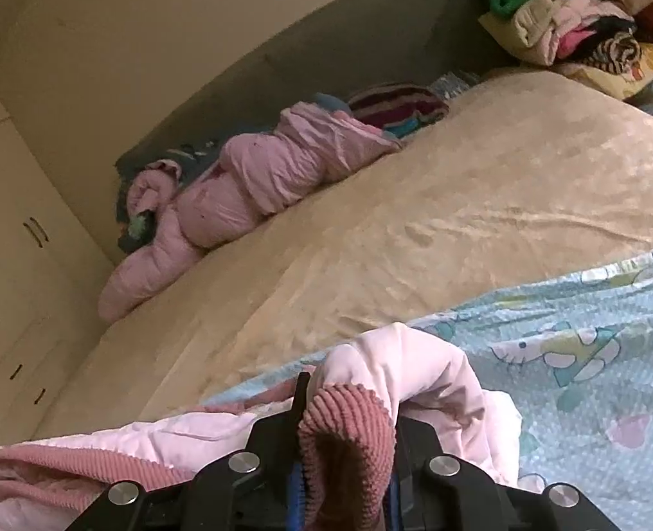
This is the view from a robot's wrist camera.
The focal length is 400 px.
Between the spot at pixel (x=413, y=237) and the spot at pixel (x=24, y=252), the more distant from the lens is the spot at pixel (x=24, y=252).
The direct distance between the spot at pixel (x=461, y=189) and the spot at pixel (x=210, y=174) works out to 108.4 cm.
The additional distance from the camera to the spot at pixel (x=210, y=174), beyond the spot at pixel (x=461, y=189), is 79.3 cm.
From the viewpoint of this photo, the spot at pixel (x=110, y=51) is 189.4 cm away.
